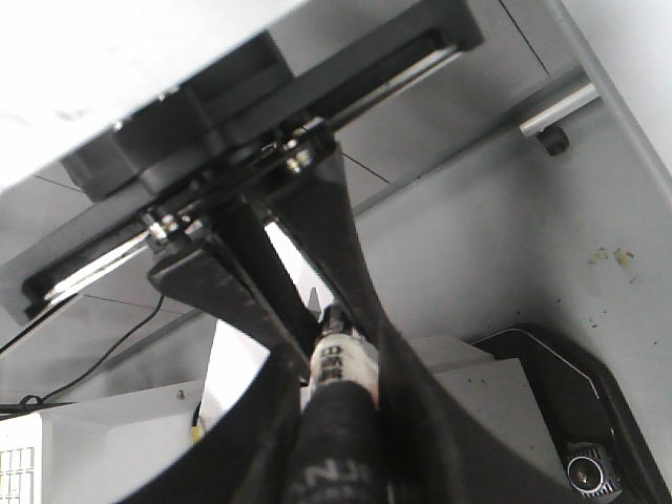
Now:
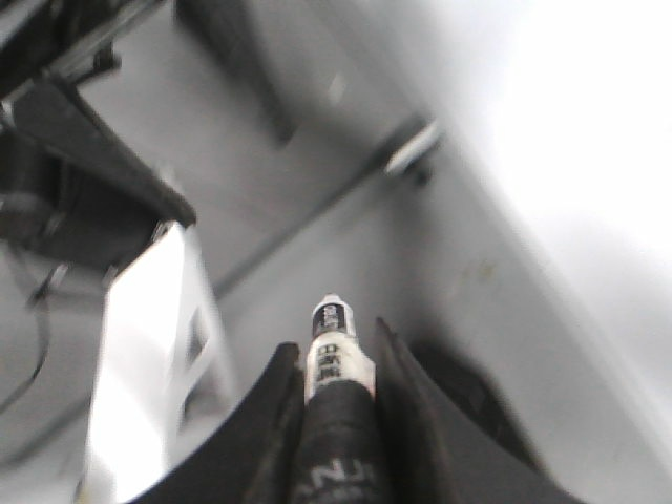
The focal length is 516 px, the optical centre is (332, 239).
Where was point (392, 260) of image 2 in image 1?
[509, 232]
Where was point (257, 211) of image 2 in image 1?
[370, 162]
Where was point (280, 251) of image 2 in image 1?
[388, 204]
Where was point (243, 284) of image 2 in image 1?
hidden
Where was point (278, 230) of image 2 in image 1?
[389, 183]
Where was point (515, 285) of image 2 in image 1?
[654, 281]
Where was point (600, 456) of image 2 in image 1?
out of view
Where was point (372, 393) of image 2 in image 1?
on the gripper
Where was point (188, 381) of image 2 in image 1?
hidden
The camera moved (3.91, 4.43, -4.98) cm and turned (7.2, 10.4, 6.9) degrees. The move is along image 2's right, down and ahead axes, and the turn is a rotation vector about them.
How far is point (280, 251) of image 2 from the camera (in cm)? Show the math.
Same point in image 1: (388, 204)
Lens distortion: small
With the camera's turn undone = (388, 204) rotated by (-7.2, -10.4, -6.9) degrees = (293, 268)
Disparity in y = 268 − 251 = 17 px
Pixels from centre = 268 − 239 = 29 px
Depth = (focal length × move down − pixels from centre × move ahead) / disparity = (516 × 4.43 − 29 × (-4.98)) / 17 = (2285.88 − (-144.42)) / 17 = 2430.3 / 17 = 143.0 cm
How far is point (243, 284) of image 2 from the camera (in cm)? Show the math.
Same point in image 1: hidden, so can't triangulate
Estimated depth ≈ 144.5 cm
